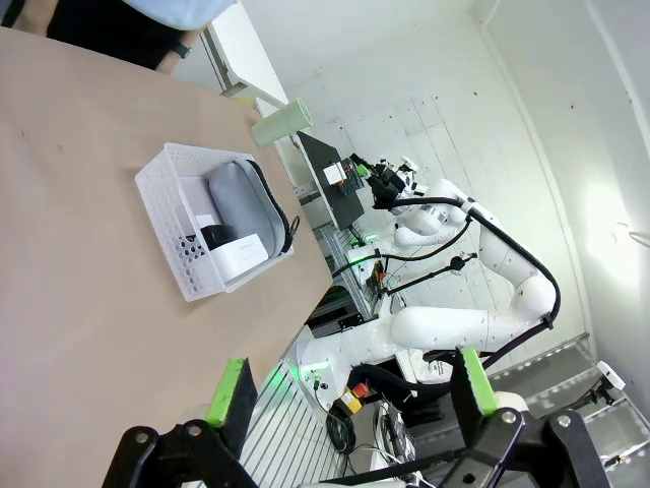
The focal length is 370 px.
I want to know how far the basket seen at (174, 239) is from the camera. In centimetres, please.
46.1 centimetres
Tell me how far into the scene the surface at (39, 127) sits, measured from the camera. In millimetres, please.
316 millimetres
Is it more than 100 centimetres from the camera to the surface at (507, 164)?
yes
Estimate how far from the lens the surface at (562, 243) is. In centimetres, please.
305.8 centimetres
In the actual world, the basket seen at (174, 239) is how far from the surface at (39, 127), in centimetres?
23.2 centimetres
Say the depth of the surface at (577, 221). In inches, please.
110.5 inches
